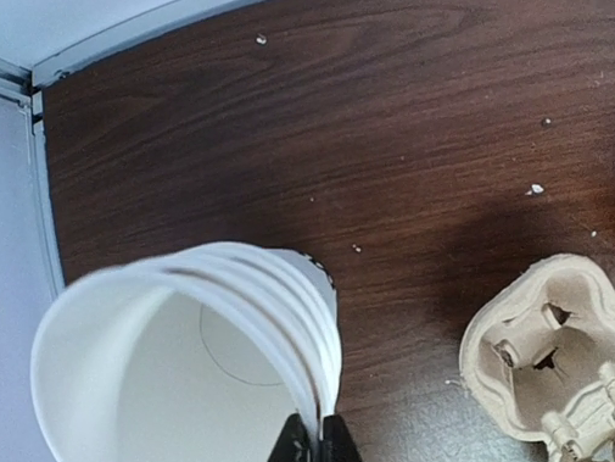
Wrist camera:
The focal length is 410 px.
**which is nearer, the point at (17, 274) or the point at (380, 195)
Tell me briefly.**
The point at (380, 195) is closest.

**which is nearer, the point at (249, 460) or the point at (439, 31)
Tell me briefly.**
The point at (249, 460) is closest.

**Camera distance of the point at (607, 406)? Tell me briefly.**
It's about 19.7 cm away.

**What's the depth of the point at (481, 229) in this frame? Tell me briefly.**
Close to 24.8 cm.

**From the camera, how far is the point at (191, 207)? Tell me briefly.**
Somewhere near 27.6 cm.

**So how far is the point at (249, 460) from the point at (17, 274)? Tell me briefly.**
It's about 29.0 cm.

